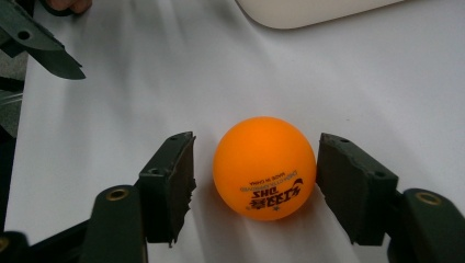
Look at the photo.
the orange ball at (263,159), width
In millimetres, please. 37 millimetres.
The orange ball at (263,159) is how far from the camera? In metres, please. 0.078 metres.
